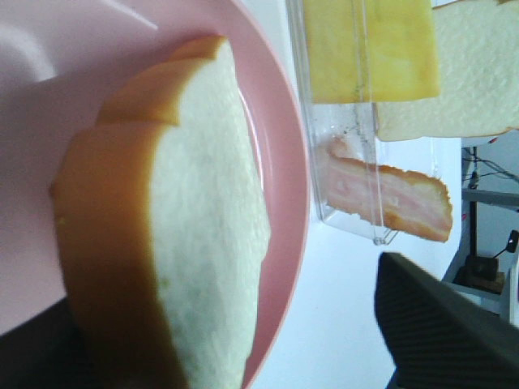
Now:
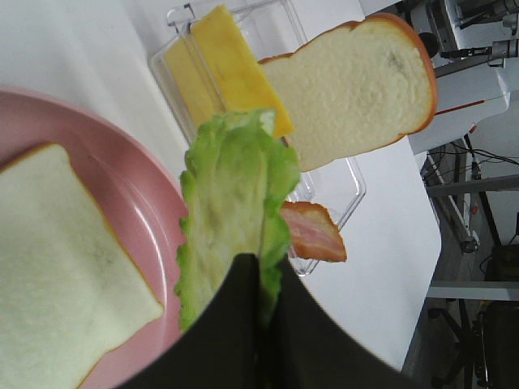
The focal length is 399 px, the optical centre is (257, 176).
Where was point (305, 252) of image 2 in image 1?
[395, 223]
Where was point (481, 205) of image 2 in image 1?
[469, 214]
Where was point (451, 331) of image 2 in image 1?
hidden
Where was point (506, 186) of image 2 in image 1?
[502, 202]
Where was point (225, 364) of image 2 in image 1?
on the gripper
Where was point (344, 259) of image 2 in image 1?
[443, 240]
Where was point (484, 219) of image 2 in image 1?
[468, 228]
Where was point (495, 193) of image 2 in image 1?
[485, 205]
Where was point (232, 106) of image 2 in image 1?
[375, 53]
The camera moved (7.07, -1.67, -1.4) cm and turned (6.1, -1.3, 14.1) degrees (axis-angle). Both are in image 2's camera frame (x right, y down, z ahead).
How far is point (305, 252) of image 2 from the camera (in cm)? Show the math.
Same point in image 1: (395, 223)
Lens distortion: small
Without the rotation = (395, 223) rotated by (-6.1, 1.3, -14.1) degrees = (420, 230)
Parallax in x = 420 - 305 = 115 px
Pixels from centre = 420 - 257 = 163 px
Depth = (focal length * move right - pixels from centre * move ahead) / parallax = (399 * 7.07 - 163 * (-1.4)) / 115 = (2820.93 - (-228.2)) / 115 = 3049.13 / 115 = 26.5 cm
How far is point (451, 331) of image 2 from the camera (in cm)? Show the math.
Same point in image 1: hidden, so can't triangulate
Depth by eye: about 248.1 cm
